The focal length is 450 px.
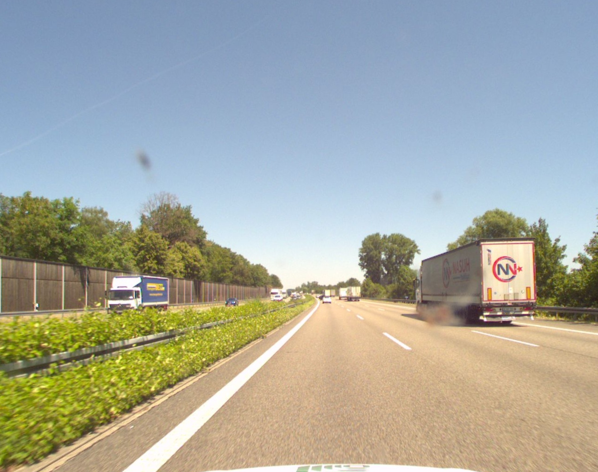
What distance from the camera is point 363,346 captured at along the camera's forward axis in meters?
13.5

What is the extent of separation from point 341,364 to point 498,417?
4.96 metres

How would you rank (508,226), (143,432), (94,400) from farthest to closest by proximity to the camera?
(508,226), (94,400), (143,432)

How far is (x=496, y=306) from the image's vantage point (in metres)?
19.1

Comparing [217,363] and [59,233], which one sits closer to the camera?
[217,363]

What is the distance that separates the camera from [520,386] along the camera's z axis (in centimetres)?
691

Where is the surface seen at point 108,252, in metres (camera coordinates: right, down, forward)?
(-22.78, 2.20, 56.33)

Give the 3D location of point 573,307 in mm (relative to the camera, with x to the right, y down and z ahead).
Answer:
(14996, 3838, 23477)

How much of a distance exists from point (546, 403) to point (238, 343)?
350 inches

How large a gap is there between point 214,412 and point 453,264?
21.8 m

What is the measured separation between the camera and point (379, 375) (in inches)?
327

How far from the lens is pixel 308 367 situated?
9.66m

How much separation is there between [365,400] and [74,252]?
4379cm

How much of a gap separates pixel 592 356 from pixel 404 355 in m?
4.34

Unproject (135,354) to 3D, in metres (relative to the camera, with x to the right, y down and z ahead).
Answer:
(-3.24, 2.35, 9.05)

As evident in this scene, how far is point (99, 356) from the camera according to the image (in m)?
8.12

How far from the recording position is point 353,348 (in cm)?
1293

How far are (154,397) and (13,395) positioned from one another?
6.80ft

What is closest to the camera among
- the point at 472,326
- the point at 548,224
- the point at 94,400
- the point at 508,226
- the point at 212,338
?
the point at 94,400

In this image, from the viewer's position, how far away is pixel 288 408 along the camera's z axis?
19.8 feet

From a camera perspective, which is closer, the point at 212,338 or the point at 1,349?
the point at 1,349

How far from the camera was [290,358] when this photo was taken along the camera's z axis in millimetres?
11155

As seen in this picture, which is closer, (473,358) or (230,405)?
(230,405)
